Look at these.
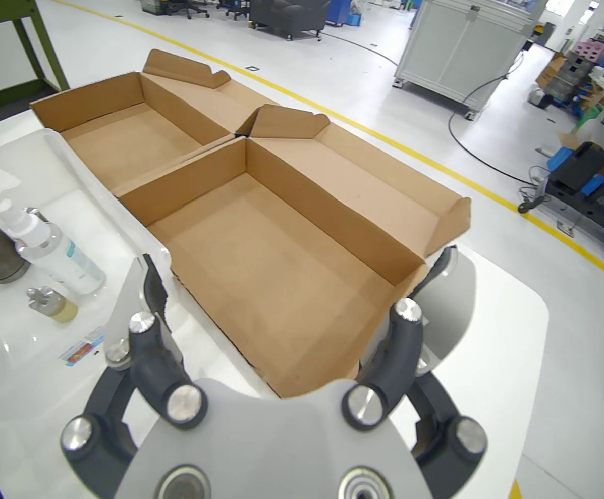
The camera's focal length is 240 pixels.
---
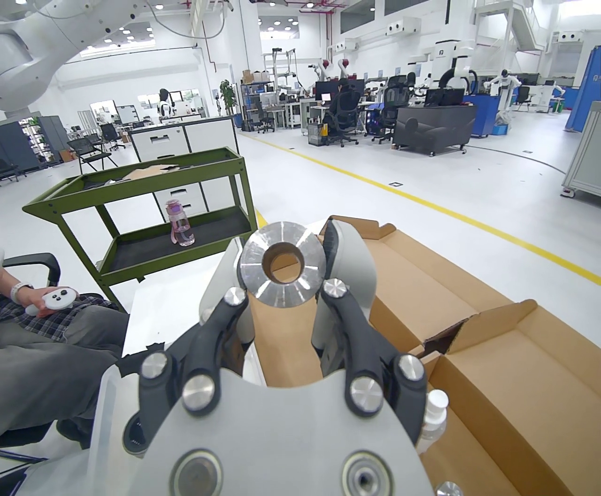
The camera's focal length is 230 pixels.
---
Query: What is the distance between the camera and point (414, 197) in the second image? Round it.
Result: Approx. 2.08 metres
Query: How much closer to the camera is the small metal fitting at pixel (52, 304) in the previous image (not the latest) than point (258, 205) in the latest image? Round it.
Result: 2.09 metres
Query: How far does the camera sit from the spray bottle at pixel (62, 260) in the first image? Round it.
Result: Approx. 0.22 metres
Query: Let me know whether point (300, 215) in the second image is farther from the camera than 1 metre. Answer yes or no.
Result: Yes
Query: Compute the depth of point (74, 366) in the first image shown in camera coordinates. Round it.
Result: Approx. 0.23 metres
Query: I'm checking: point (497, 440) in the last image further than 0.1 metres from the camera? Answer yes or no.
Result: Yes
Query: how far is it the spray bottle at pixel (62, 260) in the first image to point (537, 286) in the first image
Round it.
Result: Approx. 1.74 metres
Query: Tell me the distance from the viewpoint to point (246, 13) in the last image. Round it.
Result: Approx. 5.16 metres
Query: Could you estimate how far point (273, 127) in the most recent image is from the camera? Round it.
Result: Approx. 6.02 metres
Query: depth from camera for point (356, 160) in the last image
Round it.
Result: Approx. 3.37 metres
